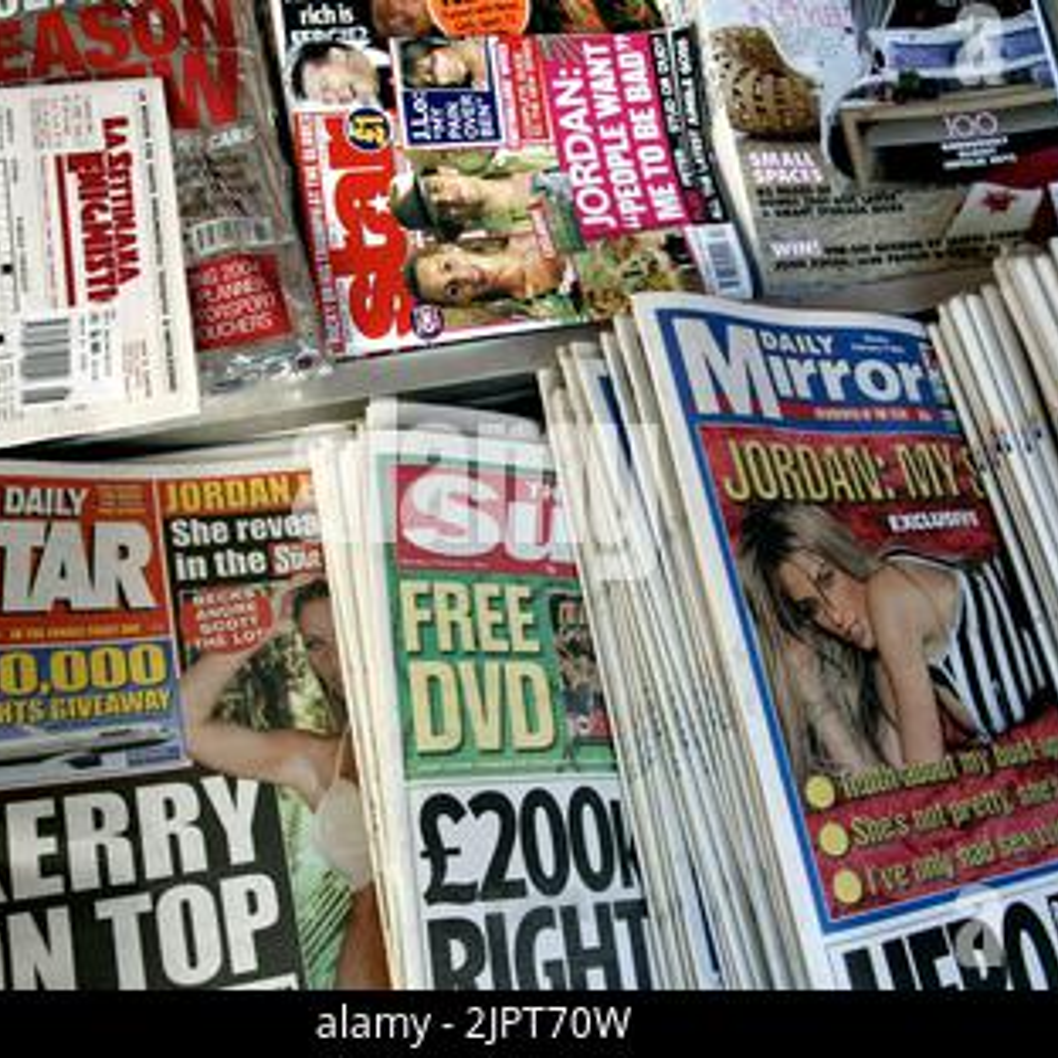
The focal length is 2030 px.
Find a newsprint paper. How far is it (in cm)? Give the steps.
Position in the image: (116, 734)
Endpoints: (22, 462), (211, 985)
Span in the image = sqrt((211 - 22)^2 + (985 - 462)^2) = 556 px
Real span ≈ 30.0 cm
Depth = focal length * real span / span in the image = 2030 * 30.0 / 556 = 109.5 cm
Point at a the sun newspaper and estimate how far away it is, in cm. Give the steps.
Position in the image: (490, 723)
Endpoints: (428, 432), (544, 988)
Span in the image = sqrt((544 - 428)^2 + (988 - 432)^2) = 568 px
Real span ≈ 31.0 cm
Depth = focal length * real span / span in the image = 2030 * 31.0 / 568 = 110.8 cm
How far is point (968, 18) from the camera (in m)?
1.31
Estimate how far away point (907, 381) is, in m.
1.21
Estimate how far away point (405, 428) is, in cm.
116.1
